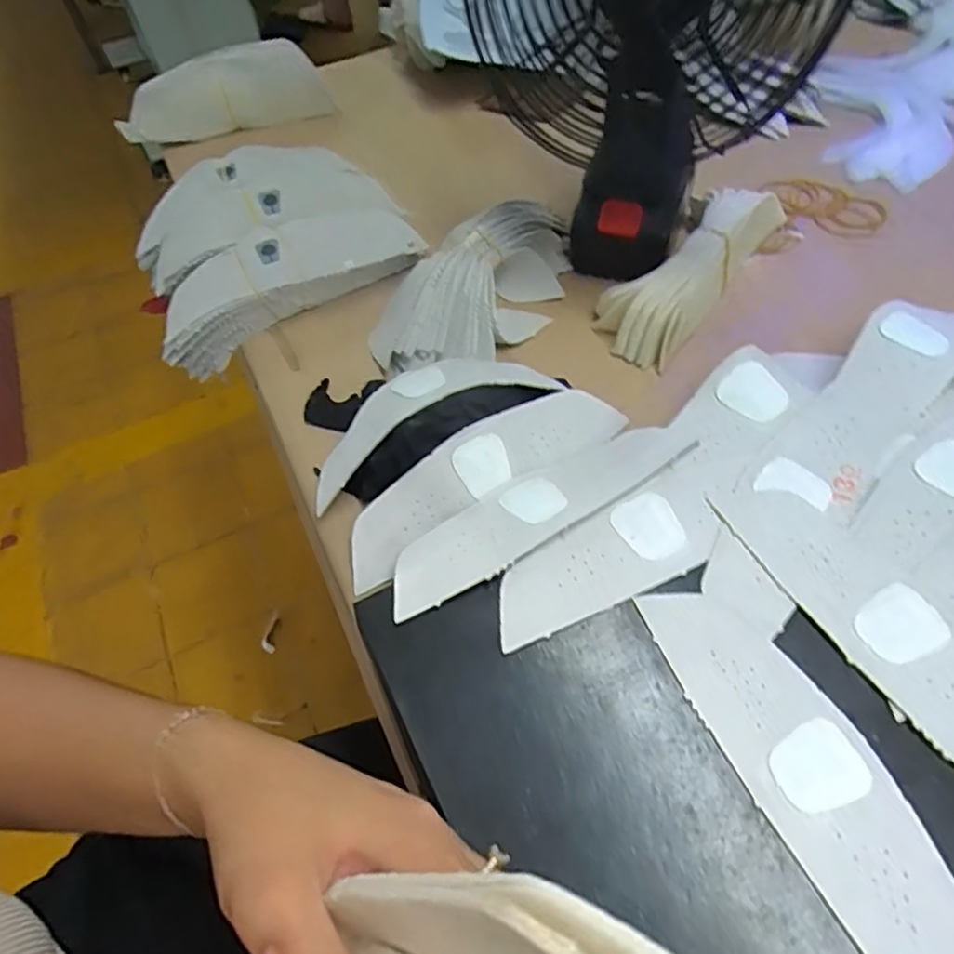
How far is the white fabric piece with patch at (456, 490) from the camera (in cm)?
39.9
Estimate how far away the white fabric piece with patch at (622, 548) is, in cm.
34.9
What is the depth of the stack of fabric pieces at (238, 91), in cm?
66.9
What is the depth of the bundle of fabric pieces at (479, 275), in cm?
48.3
